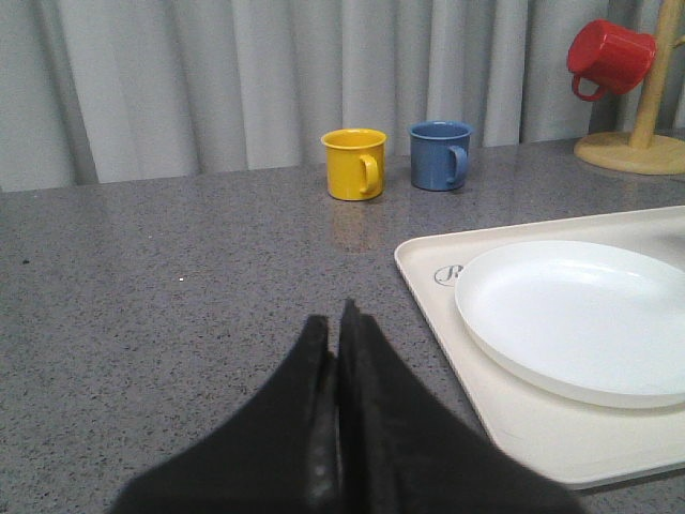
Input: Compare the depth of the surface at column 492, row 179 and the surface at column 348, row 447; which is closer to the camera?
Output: The surface at column 348, row 447
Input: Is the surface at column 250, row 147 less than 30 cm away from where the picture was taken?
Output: Nope
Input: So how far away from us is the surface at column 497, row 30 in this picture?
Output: About 72.1 cm
